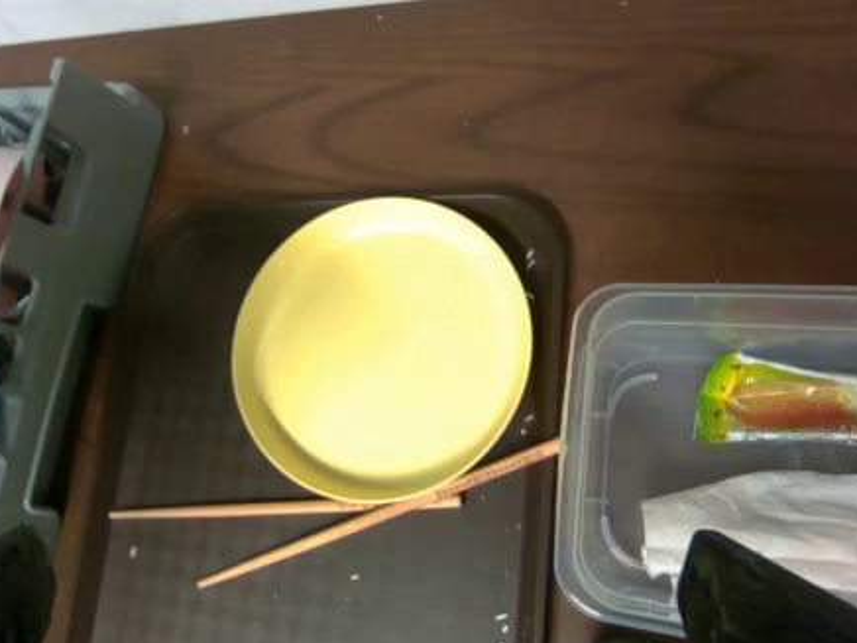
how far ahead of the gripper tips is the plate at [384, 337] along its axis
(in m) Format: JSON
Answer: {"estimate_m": 0.291}
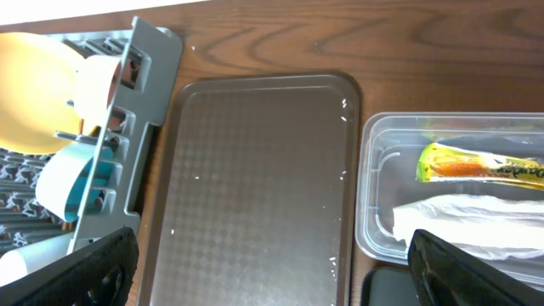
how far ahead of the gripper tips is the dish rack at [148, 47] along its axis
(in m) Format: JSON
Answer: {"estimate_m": 0.379}
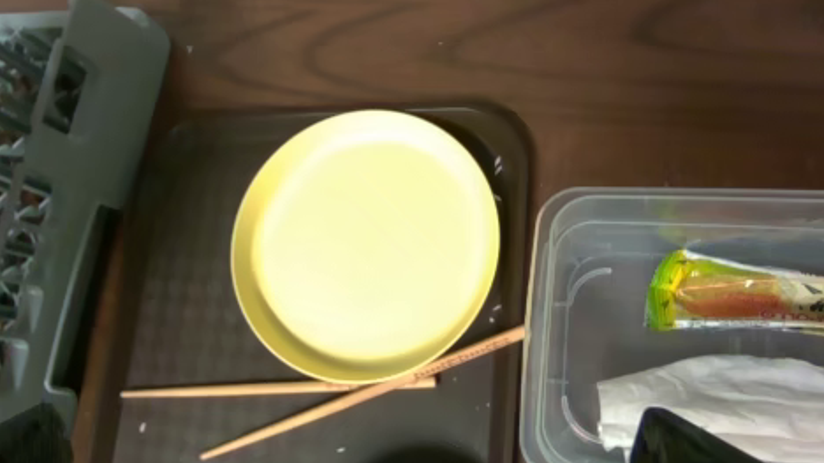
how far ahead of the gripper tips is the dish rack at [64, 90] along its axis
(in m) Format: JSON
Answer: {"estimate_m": 0.347}
